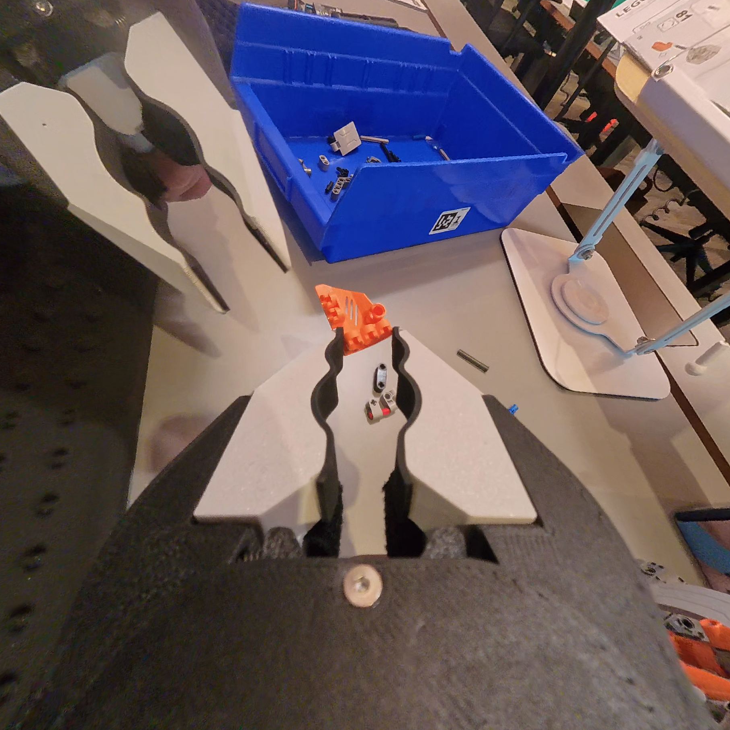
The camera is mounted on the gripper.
ok so the spot at pixel x=645, y=87 and the spot at pixel x=81, y=644, which one is further away from the camera in this shot
The more distant is the spot at pixel x=645, y=87.
Where along the depth axis is the spot at pixel x=388, y=300, counting from the camera, in metres? A rough figure will do.
Maybe 0.30 meters.
the depth at the spot at pixel x=576, y=79, in metres? A rough figure will do.
Roughly 2.57 meters.
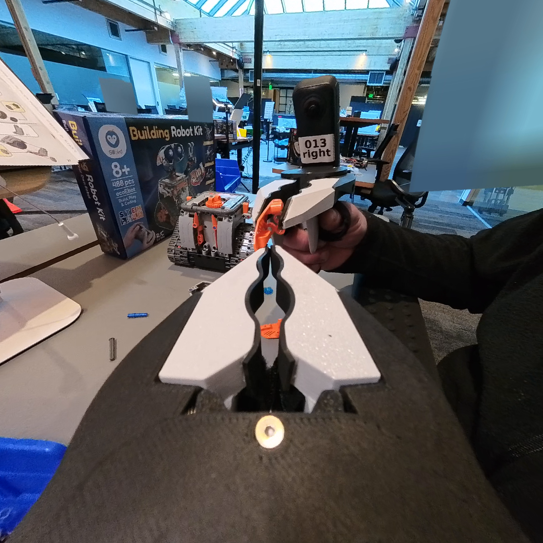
ok so the spot at pixel x=461, y=205 and the spot at pixel x=469, y=425, which one is further away from the camera in this shot
The more distant is the spot at pixel x=461, y=205.
Where along the depth axis is the spot at pixel x=73, y=122, counting from the camera, in metres? A rough figure will do.
Maybe 0.31 meters.
the depth at the spot at pixel x=102, y=278, in metres? A rough figure will do.
Roughly 0.38 meters.
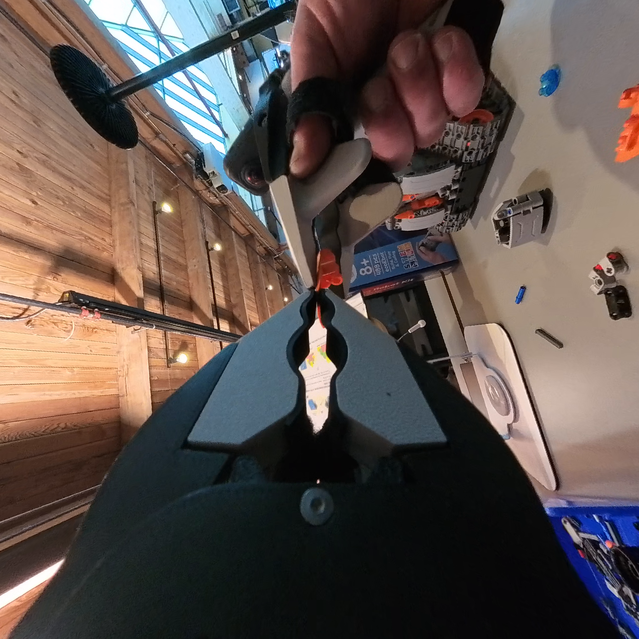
ok so the spot at pixel x=592, y=271 and the spot at pixel x=368, y=258, which one is further away from the camera in this shot
The more distant is the spot at pixel x=368, y=258.
Where along the depth axis is the spot at pixel x=468, y=88, counting from the camera, in metres? A rough figure will do.
Maybe 0.14 meters.
the depth at the spot at pixel x=436, y=326, in metres? A rough figure will do.
Roughly 1.54 meters.
